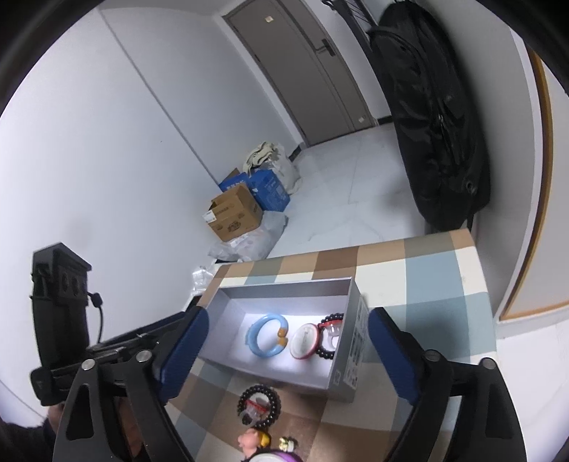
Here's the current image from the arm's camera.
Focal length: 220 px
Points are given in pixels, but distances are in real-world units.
- d(pixel 185,269, pixel 166,198): 40.7cm.
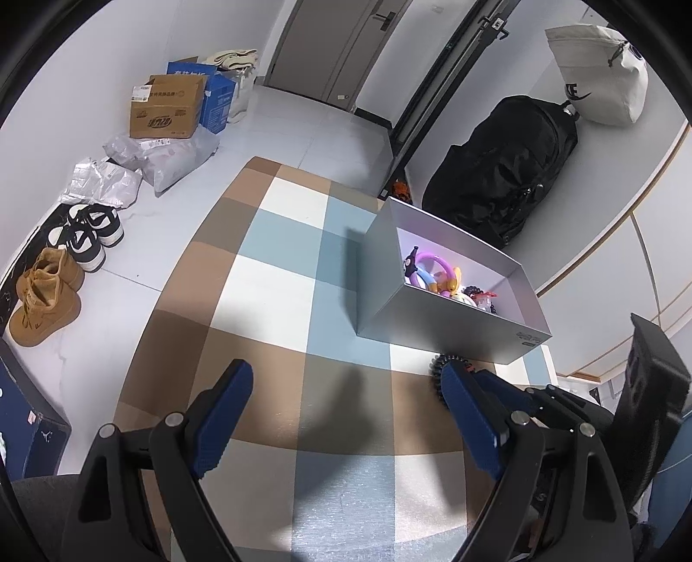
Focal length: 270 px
- d(pixel 478,421, pixel 340,323): 13.0cm.
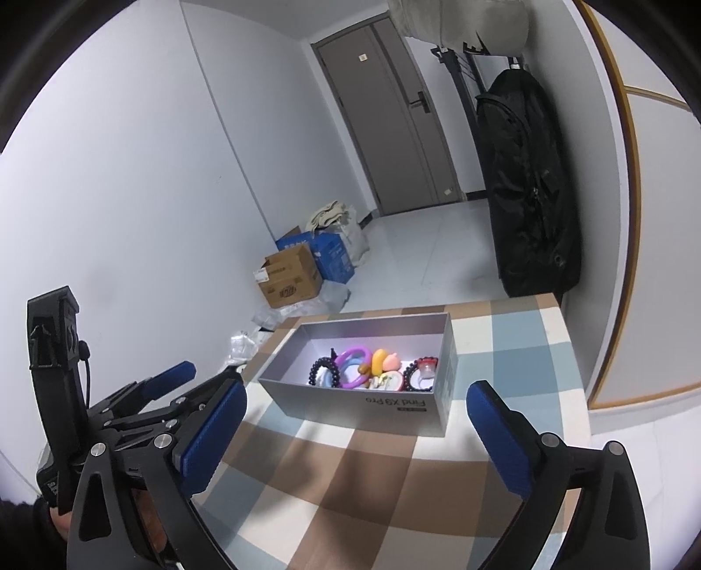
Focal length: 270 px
- d(pixel 203,333, pixel 435,143): 228.5cm.
